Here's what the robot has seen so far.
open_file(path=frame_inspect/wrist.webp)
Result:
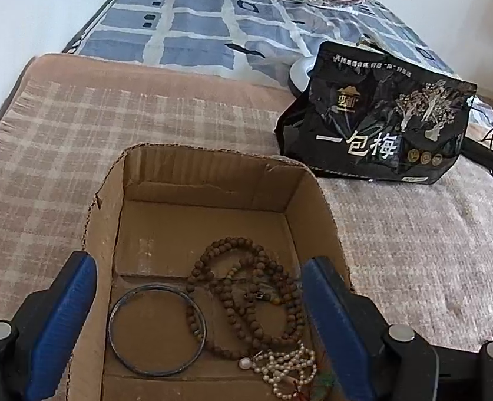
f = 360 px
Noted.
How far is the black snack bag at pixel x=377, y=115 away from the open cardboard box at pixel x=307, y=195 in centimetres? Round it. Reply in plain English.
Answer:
About 14 cm, straight-line.
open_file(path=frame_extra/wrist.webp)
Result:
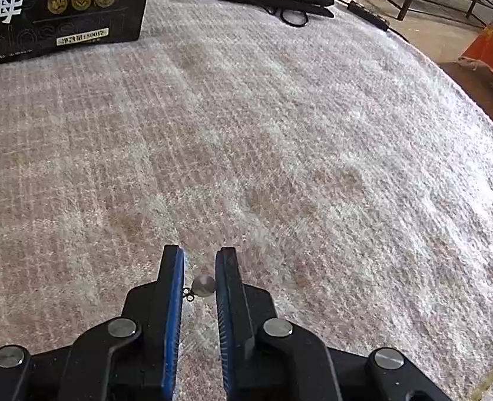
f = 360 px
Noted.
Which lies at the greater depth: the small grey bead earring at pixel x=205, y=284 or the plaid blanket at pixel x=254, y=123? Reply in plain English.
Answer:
The plaid blanket is further away.
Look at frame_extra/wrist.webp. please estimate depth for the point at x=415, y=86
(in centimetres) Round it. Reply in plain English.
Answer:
About 36 cm.
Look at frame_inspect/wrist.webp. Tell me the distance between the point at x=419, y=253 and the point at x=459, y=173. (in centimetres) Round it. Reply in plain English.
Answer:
Approximately 22 cm.
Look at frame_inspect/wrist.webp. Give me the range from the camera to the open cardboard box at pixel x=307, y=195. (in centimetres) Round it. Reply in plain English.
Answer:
Somewhere near 31 cm.
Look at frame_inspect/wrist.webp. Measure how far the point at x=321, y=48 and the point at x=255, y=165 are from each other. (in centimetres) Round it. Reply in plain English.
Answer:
Estimated: 13 cm.
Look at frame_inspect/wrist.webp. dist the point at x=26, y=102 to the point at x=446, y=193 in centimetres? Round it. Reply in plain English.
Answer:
Around 56 cm.
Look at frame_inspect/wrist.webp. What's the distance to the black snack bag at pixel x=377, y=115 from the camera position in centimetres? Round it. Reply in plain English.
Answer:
It's roughly 37 cm from the lens.
